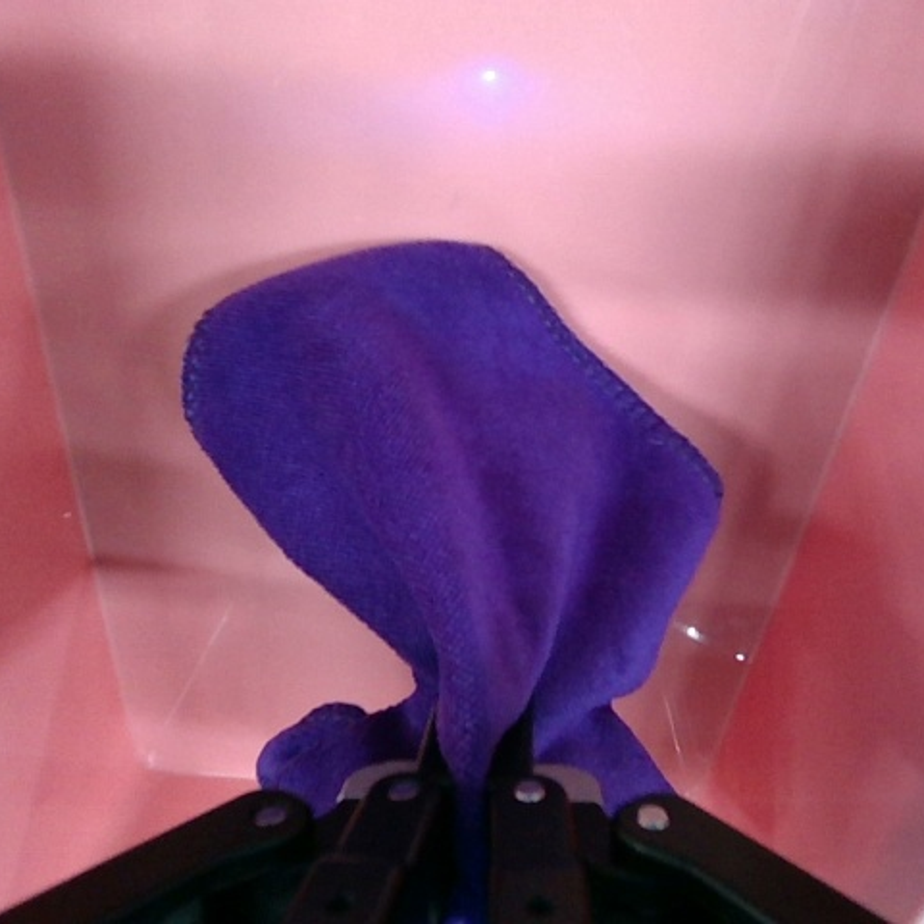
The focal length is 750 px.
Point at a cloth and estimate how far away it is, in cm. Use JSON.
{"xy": [399, 405], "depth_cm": 13.7}
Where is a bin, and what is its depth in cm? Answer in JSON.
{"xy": [847, 230], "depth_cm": 17.7}
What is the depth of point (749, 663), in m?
0.252
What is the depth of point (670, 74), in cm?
15.9
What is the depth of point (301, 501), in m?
0.139
